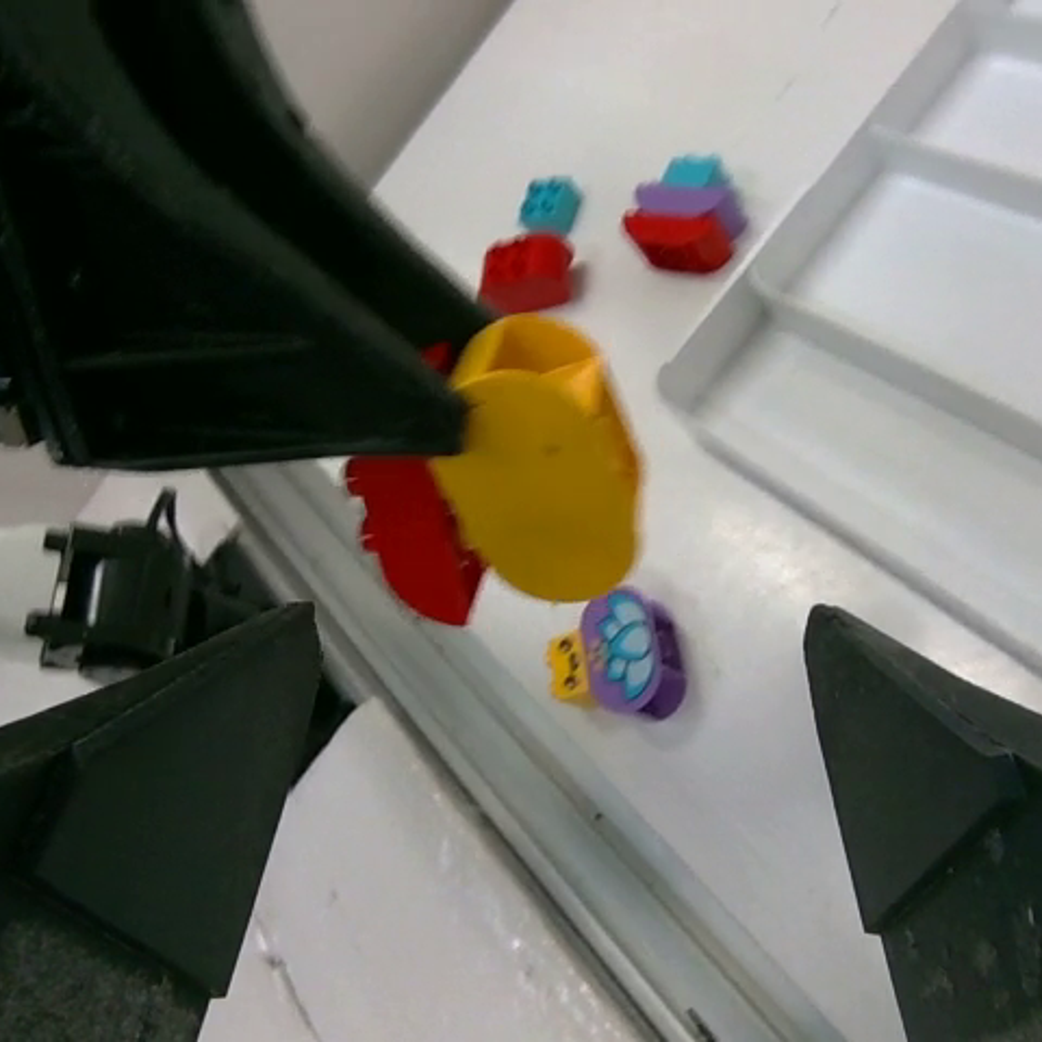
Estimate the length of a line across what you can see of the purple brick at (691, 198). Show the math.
True span ~ 6.4 cm
Edges: (642, 184), (744, 215)
Span in pixels = sqrt((744 - 642)**2 + (215 - 184)**2) = 107 px
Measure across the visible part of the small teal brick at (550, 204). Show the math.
True span ~ 3.8 cm
Edges: (523, 200), (579, 209)
Span in pixels = sqrt((579 - 523)**2 + (209 - 200)**2) = 57 px
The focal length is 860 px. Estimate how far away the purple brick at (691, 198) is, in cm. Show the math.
Depth = focal length * true span / span in pixels = 860 * 6.4 / 107 = 51.4 cm
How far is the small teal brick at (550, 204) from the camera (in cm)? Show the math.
Depth = focal length * true span / span in pixels = 860 * 3.8 / 57 = 57.3 cm
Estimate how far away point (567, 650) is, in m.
0.422
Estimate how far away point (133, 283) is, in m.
0.170
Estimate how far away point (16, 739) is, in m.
0.086
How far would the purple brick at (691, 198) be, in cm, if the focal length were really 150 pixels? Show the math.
Depth = focal length * true span / span in pixels = 150 * 6.4 / 107 = 9.0 cm
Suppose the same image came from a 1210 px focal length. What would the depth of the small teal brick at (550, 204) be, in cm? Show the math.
Depth = focal length * true span / span in pixels = 1210 * 3.8 / 57 = 80.7 cm
